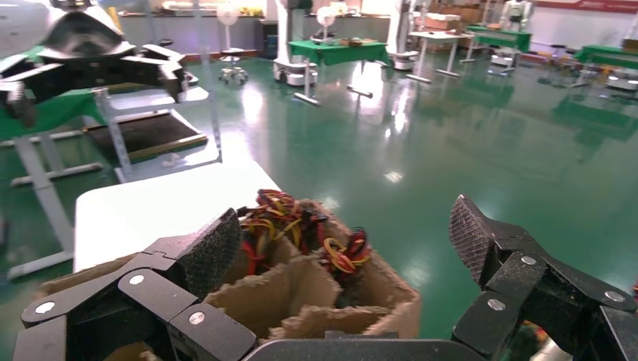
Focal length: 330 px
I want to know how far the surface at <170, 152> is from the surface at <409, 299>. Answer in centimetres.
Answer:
173.0
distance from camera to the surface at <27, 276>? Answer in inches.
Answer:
58.4
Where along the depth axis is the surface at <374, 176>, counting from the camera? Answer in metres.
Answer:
2.575
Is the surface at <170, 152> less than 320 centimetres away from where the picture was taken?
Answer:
Yes
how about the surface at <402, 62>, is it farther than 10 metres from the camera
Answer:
No
